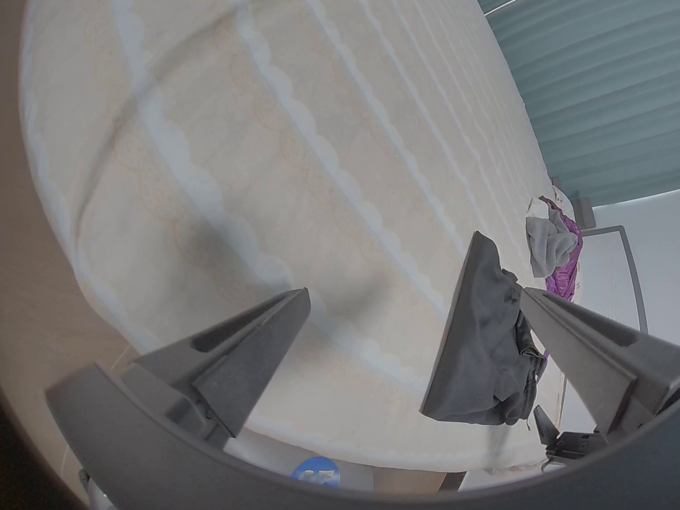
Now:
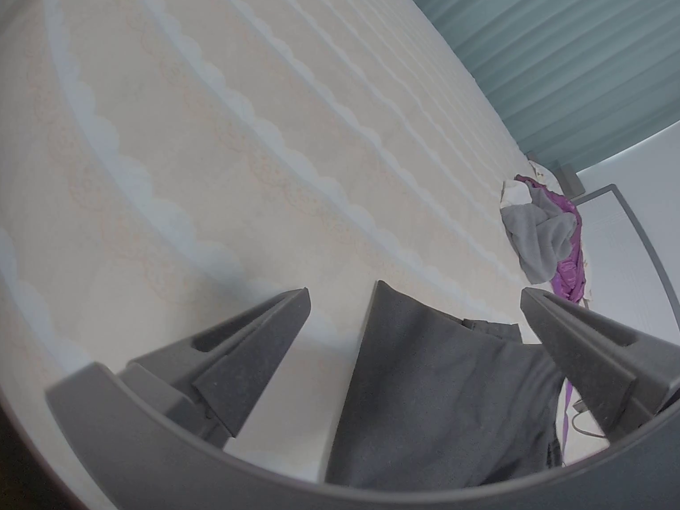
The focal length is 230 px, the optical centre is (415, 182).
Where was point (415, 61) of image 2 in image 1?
[491, 96]
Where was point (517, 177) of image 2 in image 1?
[541, 198]
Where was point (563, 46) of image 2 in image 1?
[607, 91]
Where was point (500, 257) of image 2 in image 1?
[521, 248]
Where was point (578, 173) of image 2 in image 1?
[594, 208]
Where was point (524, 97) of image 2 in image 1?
[562, 128]
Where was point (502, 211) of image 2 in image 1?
[527, 218]
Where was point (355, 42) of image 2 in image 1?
[466, 86]
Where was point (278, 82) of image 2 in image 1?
[445, 121]
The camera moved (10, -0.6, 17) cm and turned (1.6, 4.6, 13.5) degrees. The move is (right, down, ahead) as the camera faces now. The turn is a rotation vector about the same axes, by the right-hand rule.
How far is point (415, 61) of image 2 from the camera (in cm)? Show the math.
Same point in image 1: (491, 96)
Lens distortion: too large to triangulate
Estimated depth ≈ 43.0 cm
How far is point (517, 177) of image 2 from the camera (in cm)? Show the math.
Same point in image 1: (541, 198)
Lens distortion: too large to triangulate
Estimated depth ≈ 64.7 cm
